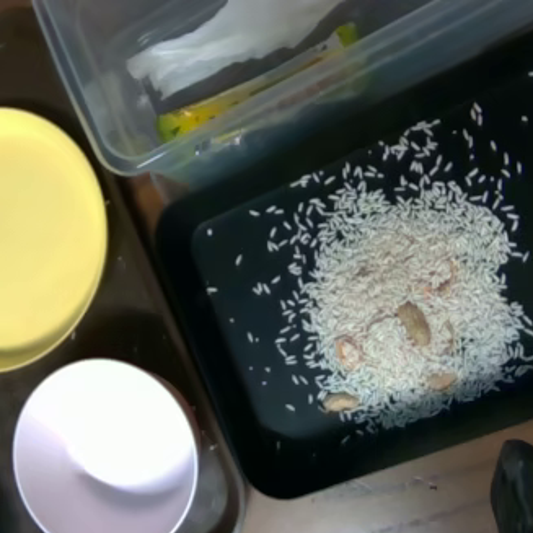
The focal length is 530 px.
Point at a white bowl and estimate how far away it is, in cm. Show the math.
Location: (105, 440)
Edges: (13, 460), (196, 460)
Apparent size = 196 - 13 = 183 px
True size ≈ 11.4 cm
Depth = focal length · true size / apparent size = 530 · 11.4 / 183 = 33.0 cm
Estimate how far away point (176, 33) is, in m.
0.346
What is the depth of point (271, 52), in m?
0.330
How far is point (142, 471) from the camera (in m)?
0.353
